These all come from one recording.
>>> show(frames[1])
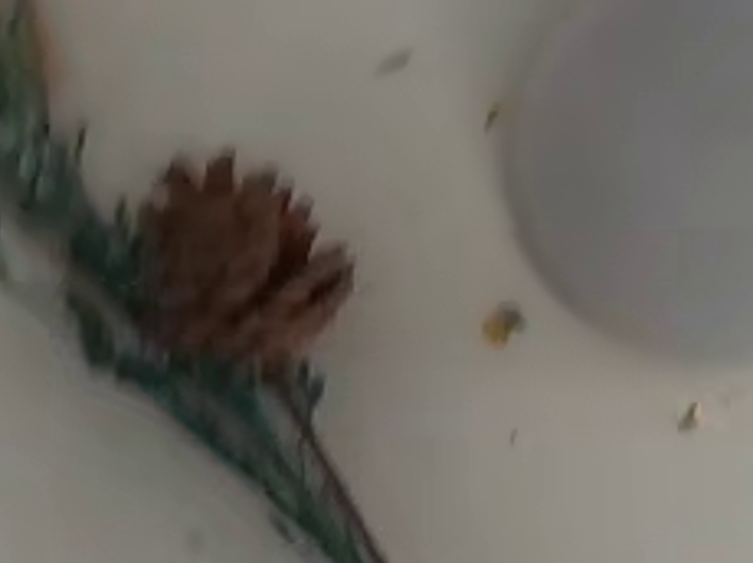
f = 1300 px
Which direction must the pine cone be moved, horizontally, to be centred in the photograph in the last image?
right

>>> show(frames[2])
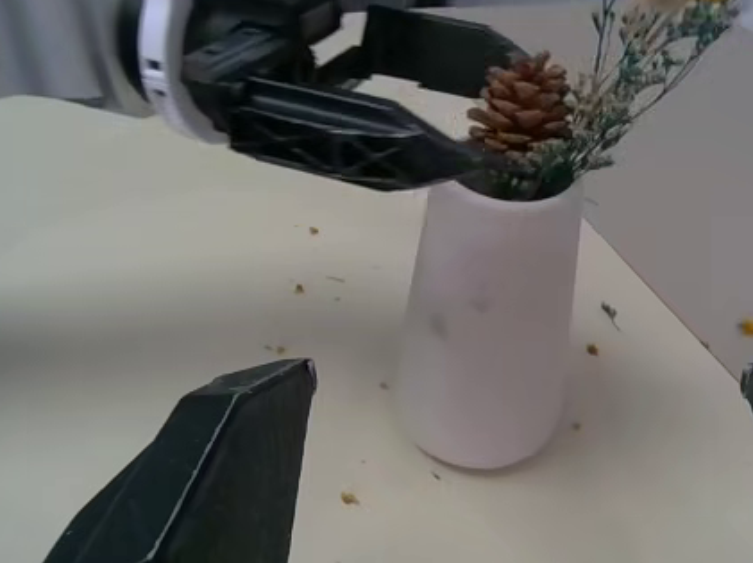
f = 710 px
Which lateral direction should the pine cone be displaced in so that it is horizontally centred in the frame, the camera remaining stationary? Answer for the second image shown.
left

